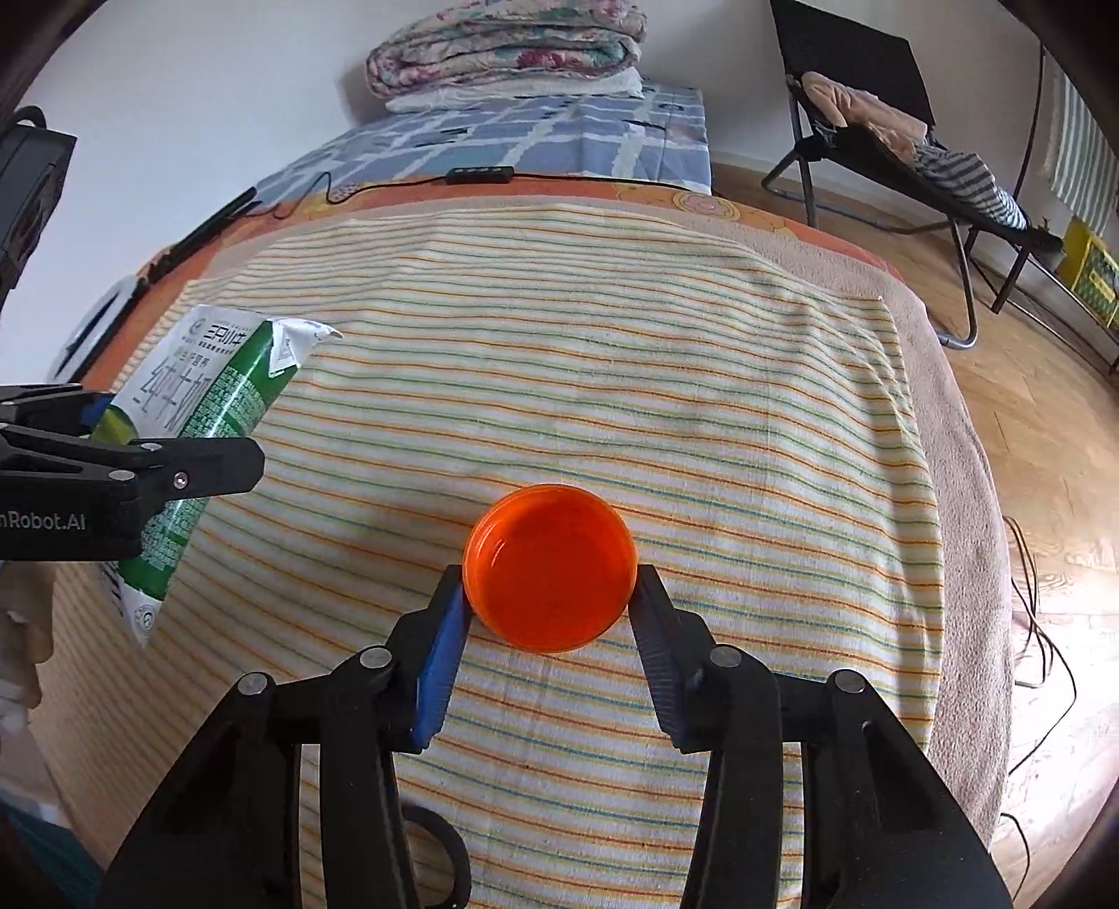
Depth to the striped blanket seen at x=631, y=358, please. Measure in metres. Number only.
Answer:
0.182
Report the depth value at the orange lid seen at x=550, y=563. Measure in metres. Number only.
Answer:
0.120
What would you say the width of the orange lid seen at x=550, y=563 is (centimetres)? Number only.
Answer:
4.7
